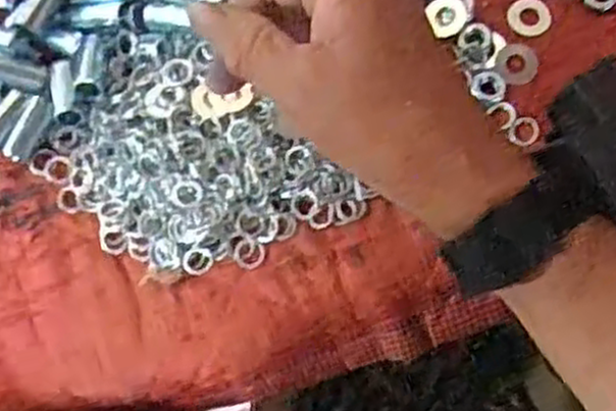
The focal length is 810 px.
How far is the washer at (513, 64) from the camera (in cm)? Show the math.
Edges: (494, 64), (538, 64)
Real span ≈ 2.2 cm
Apparent span = 538 - 494 = 44 px
Depth = focal length · real span / apparent span = 810 · 2.2 / 44 = 40.5 cm
